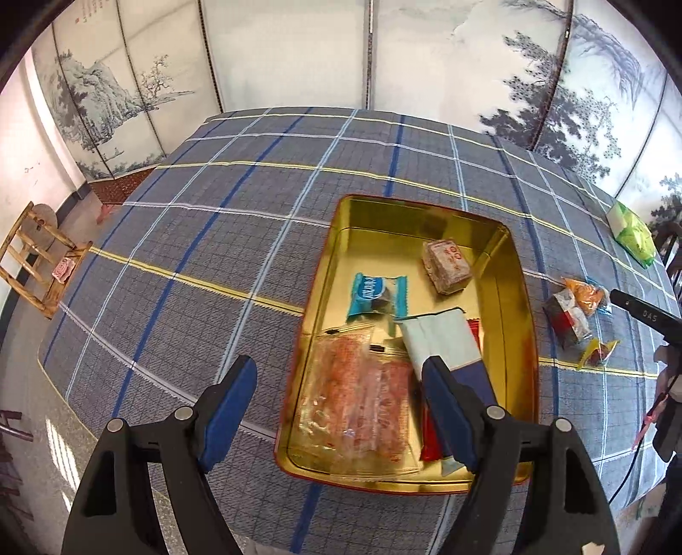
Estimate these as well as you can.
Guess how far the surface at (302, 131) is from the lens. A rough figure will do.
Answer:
42 cm
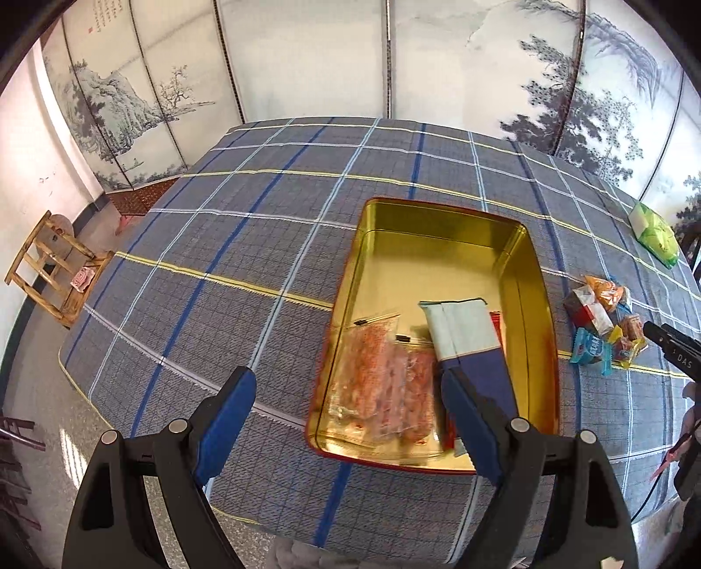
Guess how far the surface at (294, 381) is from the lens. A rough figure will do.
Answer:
21 cm
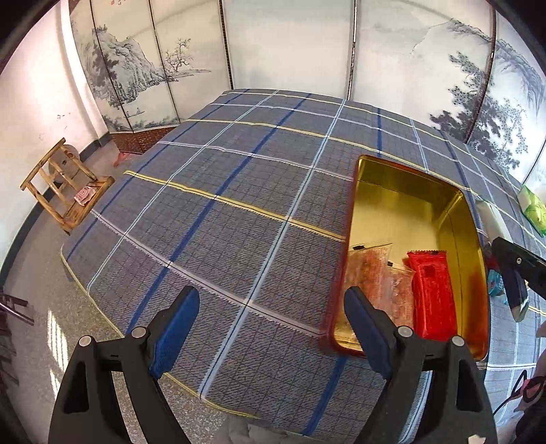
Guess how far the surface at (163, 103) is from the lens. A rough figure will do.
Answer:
100 cm
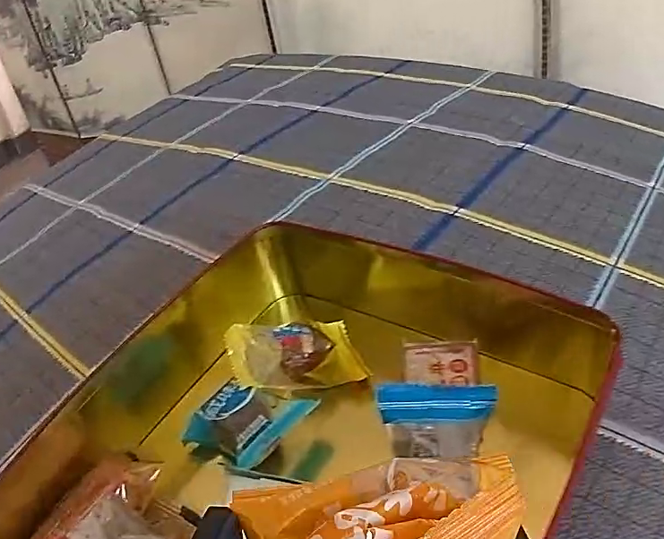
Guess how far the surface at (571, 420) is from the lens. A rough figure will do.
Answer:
21 cm
